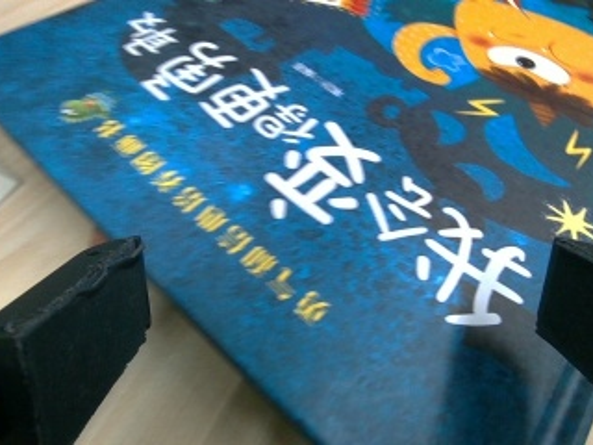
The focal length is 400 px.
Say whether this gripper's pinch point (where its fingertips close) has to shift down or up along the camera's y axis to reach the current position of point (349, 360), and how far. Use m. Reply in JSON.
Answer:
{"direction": "down", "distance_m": 0.024}

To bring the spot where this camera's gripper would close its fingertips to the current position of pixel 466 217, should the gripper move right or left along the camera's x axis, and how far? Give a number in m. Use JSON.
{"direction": "right", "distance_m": 0.039}

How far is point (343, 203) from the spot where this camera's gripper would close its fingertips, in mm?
15

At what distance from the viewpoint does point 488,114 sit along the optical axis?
0.525ft

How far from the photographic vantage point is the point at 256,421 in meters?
0.13

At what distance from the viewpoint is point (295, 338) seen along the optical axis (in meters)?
0.09

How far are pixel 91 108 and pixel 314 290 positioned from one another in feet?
0.34

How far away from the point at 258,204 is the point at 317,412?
0.06m

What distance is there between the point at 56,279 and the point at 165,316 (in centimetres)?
7.9

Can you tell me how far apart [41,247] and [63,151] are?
4.5 cm

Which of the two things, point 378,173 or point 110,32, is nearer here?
point 378,173

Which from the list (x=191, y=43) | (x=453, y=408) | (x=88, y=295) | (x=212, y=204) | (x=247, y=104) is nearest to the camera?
(x=88, y=295)

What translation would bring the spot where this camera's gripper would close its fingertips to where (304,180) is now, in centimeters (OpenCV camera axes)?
(-1.0, -2.1, 1.2)

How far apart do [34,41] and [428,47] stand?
168 mm

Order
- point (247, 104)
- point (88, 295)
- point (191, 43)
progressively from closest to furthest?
point (88, 295), point (247, 104), point (191, 43)

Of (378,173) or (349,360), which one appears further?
(378,173)

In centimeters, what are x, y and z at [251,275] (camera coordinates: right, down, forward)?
(-1.1, 1.3, 10.2)

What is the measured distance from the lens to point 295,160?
13.2cm

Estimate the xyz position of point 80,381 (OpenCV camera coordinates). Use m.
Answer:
(-0.034, 0.025, 0.064)

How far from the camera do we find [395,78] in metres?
0.17

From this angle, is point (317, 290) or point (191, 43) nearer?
point (317, 290)

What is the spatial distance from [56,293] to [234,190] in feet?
0.21

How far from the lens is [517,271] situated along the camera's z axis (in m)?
0.11

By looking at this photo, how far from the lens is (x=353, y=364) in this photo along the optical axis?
92 mm

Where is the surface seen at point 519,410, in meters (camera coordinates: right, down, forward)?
(0.050, 0.042, 0.087)

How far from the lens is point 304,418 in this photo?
0.280ft

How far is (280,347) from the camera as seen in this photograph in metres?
0.09
